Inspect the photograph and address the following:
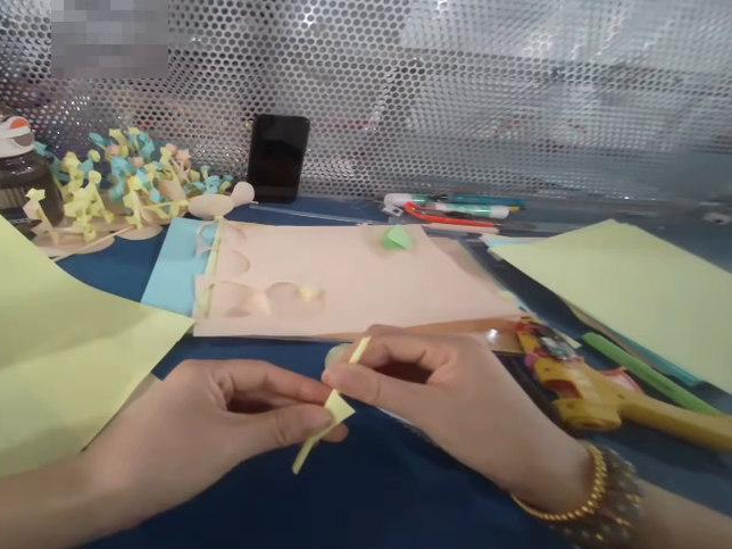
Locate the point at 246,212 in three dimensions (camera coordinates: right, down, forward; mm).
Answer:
(-163, -113, 469)

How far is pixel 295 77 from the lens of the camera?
0.399m

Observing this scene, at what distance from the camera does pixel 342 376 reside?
0.202m

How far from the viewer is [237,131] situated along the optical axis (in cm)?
42.7

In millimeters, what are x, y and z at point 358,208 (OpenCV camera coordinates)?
(-13, -131, 551)

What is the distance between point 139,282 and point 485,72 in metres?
0.534

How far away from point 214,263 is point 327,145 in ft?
0.939

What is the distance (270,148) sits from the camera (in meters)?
1.047

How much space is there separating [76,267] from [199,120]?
29.7 cm

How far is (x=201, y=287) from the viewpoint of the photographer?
1.044 ft

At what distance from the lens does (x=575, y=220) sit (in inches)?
26.86

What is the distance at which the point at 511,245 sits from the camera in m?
0.509

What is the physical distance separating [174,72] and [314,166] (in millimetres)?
248

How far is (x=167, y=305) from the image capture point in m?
0.290

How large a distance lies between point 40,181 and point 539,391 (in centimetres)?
52.3

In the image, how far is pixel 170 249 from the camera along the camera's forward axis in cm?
34.9

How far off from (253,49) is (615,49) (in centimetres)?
44.3

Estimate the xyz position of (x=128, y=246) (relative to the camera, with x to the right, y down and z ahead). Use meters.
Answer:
(-0.262, -0.036, 0.346)
